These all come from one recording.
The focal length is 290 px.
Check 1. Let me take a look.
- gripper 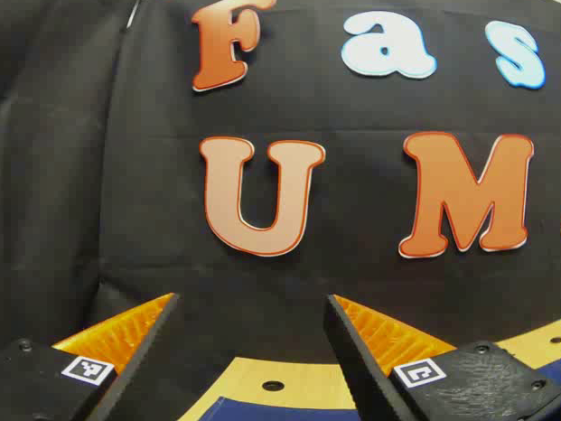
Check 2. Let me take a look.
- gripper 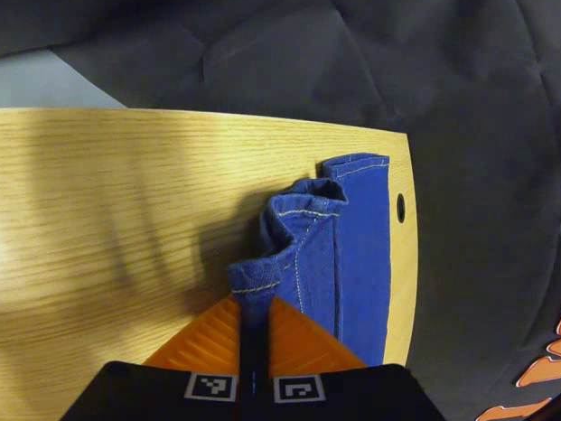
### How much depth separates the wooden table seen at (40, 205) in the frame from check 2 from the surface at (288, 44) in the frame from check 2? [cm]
46.5 centimeters.

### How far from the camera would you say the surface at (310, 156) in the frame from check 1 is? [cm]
66.9 centimeters.

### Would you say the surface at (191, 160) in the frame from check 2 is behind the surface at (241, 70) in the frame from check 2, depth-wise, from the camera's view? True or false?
False.

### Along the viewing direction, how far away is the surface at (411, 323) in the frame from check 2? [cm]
76.9 centimeters.

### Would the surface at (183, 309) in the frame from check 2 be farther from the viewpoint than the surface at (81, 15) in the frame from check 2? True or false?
False.

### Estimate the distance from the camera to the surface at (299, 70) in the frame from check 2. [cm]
60.5 centimeters.

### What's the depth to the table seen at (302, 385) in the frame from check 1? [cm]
68.4 centimeters.

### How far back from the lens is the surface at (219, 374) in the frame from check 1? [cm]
82.2 centimeters.

